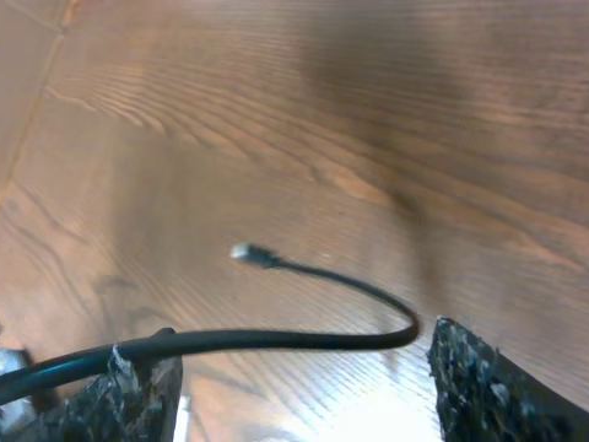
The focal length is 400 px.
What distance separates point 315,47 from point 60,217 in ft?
1.639

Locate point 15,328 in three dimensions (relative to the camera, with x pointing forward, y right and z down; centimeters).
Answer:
(64.9, -45.8, 17.6)

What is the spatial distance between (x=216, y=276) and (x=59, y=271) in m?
0.345

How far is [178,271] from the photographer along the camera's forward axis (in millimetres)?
431

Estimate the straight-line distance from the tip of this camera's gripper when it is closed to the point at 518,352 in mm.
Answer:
191

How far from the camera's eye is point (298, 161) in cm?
36.0

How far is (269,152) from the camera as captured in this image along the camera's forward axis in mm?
385

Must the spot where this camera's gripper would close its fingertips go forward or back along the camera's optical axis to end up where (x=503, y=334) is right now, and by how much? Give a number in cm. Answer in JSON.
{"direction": "forward", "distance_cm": 14.1}

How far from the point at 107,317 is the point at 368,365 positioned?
356 millimetres

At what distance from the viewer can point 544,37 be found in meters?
0.256

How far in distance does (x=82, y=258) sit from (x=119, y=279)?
10.9cm

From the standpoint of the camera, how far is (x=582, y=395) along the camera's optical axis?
0.208m

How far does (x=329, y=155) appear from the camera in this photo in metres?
0.341

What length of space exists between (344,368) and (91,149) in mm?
533

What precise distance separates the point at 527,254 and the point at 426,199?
7.3cm

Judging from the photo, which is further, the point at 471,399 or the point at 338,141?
the point at 338,141

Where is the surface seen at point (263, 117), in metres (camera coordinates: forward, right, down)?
(0.401, -0.031, -0.104)

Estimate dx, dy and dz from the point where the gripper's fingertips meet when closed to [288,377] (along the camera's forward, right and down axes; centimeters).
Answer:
(22.4, -0.5, 9.1)

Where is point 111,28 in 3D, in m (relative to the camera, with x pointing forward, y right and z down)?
(0.678, -0.315, -0.330)

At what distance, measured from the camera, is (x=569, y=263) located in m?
0.223

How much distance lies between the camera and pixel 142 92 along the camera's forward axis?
561mm

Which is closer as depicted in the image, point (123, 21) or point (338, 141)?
point (338, 141)

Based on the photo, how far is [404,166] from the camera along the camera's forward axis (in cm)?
29.7

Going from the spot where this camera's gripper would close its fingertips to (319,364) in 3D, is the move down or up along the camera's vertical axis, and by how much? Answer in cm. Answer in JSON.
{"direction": "down", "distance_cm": 7.5}

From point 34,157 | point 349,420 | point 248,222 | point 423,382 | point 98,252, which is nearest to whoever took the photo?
point 423,382

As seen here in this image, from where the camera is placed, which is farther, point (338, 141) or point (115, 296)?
point (115, 296)

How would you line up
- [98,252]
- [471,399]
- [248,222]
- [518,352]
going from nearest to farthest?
[471,399] < [518,352] < [248,222] < [98,252]
